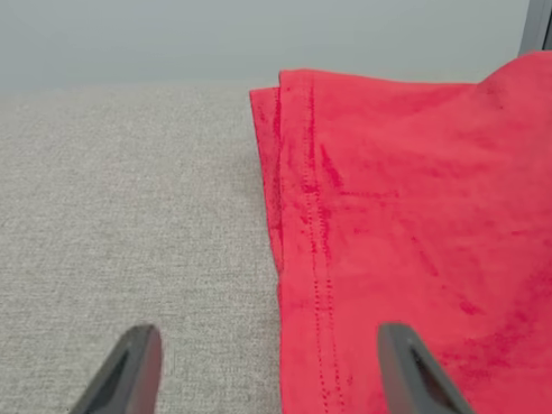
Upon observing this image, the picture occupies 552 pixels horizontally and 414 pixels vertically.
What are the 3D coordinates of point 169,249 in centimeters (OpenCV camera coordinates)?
(-4.5, 1.9, 23.6)

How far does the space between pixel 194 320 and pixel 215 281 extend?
0.02 m

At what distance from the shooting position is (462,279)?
19.8 cm

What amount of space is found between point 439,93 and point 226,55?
18.52 inches

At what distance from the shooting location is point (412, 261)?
0.685ft

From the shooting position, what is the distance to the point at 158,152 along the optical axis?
31.7cm

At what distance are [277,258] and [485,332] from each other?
83 millimetres

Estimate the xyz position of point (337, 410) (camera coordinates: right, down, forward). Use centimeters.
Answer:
(1.8, 6.0, 15.6)

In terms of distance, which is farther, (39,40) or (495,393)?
(39,40)

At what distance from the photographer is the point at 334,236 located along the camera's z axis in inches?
8.81

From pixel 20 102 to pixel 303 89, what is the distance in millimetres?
248

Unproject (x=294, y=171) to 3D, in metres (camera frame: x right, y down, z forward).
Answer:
(0.008, -0.015, 0.249)

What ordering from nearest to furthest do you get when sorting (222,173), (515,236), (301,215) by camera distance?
(515,236) → (301,215) → (222,173)

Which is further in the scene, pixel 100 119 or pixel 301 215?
pixel 100 119

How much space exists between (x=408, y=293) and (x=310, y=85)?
127 millimetres

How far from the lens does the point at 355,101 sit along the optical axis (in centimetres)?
28.0

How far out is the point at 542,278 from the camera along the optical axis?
0.636 feet

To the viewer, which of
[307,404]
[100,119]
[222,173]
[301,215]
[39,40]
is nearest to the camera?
[307,404]

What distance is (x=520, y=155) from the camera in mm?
239

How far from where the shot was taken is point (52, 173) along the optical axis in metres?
0.31

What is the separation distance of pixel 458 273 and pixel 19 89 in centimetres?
68.6

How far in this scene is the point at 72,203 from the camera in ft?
0.90
